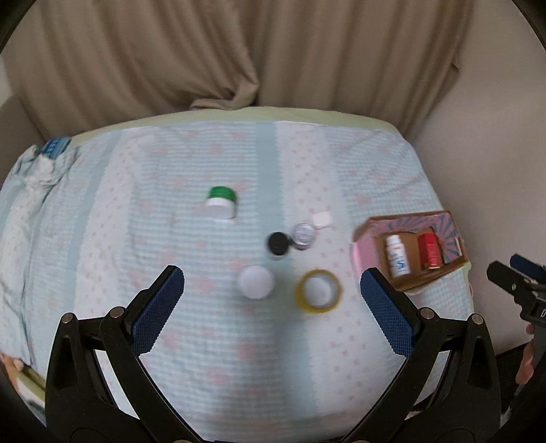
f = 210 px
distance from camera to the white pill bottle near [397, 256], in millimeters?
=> 444 millimeters
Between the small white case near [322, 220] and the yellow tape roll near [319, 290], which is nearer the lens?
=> the yellow tape roll
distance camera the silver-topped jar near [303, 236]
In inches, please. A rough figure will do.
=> 19 inches
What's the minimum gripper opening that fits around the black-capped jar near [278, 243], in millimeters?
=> 52 millimeters
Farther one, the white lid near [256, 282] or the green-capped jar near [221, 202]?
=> the green-capped jar
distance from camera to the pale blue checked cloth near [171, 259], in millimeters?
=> 436 millimeters
